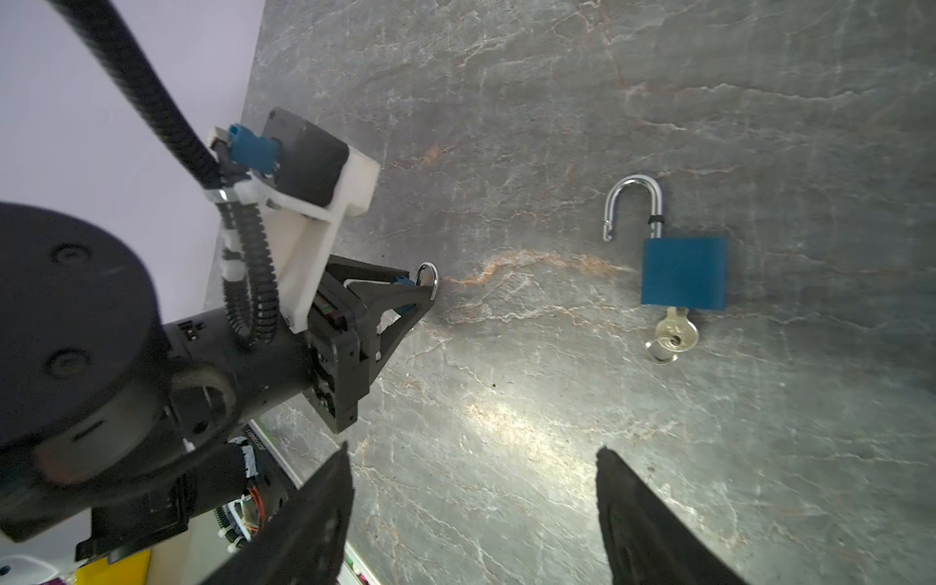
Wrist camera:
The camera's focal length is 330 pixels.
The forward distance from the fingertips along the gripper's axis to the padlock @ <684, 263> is 3.7 inches.
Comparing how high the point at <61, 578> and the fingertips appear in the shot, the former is lower.
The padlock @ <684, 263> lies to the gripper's right.
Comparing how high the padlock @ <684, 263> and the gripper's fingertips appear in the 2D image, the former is higher.
